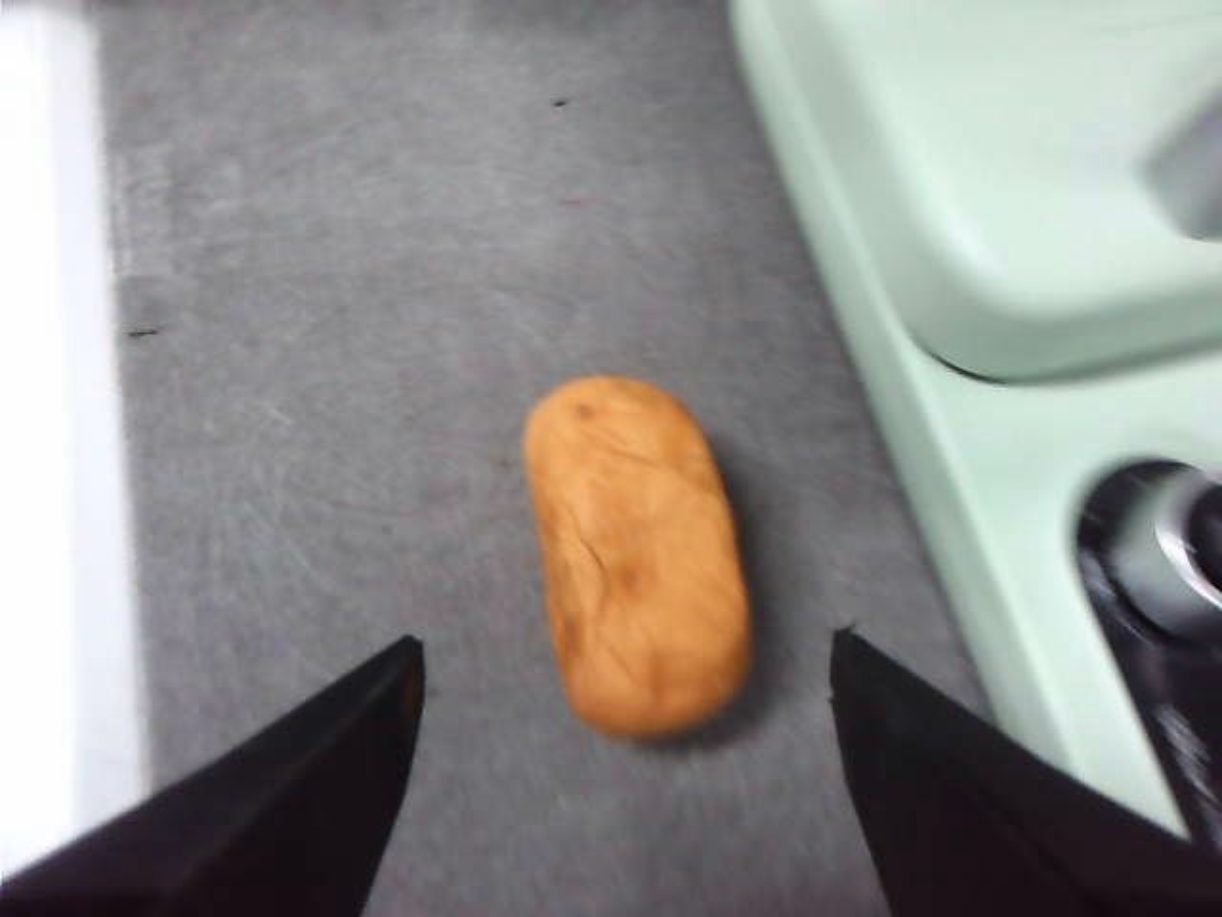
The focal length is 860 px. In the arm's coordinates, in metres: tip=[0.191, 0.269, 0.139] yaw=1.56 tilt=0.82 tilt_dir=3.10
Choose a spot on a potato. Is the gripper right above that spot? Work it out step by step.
Potato: at (642, 572)
Spot straight below the gripper: (610, 738)
Offset right in the image: about 0.006 m
Offset up in the image: about 0.035 m
Image right, in the arm's axes = (cos(yaw), sin(yaw)) = (cos(1.56), sin(1.56)) = (0.011, 1.000)
Image up, in the arm's axes = (-sin(yaw), cos(yaw)) = (-1.000, 0.011)
Move = offset right * image right + offset up * image up = 0.006 * (0.011, 1.000) + 0.035 * (-1.000, 0.011) = (-0.035, 0.006) m
New position = tip + move = (0.191, 0.269) + (-0.035, 0.006) = (0.156, 0.275) m
Distance to move = sqrt((-0.035)^2 + 0.006^2) = 0.036 m
Lined up (within 0.02 m)? 0.036 >= 0.02, so no
